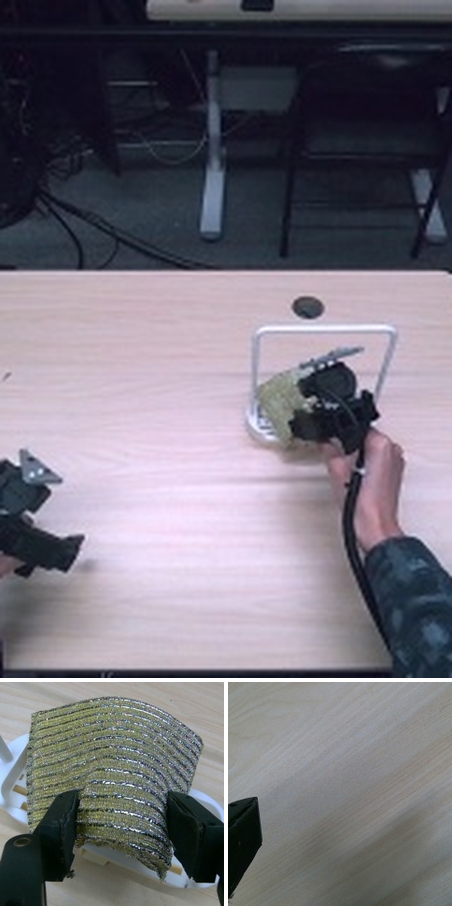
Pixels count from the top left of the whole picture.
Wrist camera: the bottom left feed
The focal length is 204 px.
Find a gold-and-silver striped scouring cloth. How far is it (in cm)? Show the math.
Pixel: (112, 771)
Endpoints: (87, 843), (126, 698)
Span in the image = √((126 - 87)² + (843 - 698)²) = 150 px
Actual span ≈ 7.3 cm
Depth = focal length × actual span / span in the image = 204 × 7.3 / 150 = 9.9 cm
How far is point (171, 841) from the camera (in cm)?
8.9
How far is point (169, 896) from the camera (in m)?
0.142
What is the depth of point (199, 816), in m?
0.074
